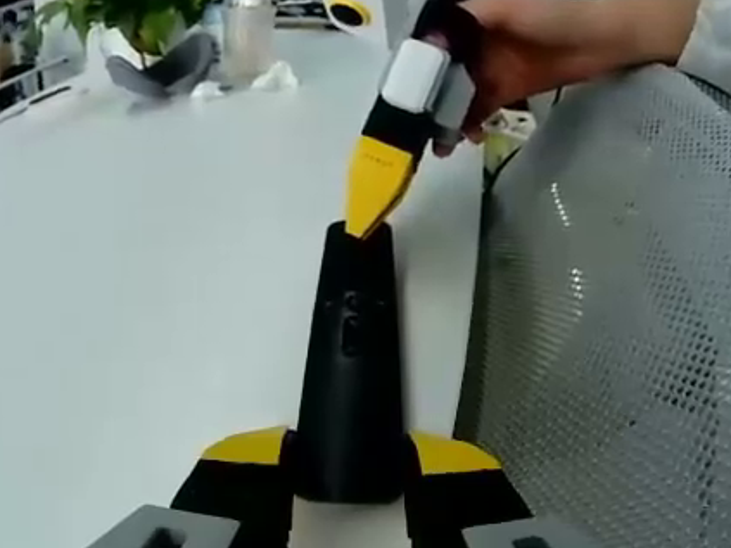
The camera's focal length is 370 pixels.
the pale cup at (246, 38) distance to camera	0.43m
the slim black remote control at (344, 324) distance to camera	0.15m
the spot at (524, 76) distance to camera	0.18m
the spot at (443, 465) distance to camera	0.09m
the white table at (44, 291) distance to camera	0.16m
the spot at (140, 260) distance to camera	0.19m
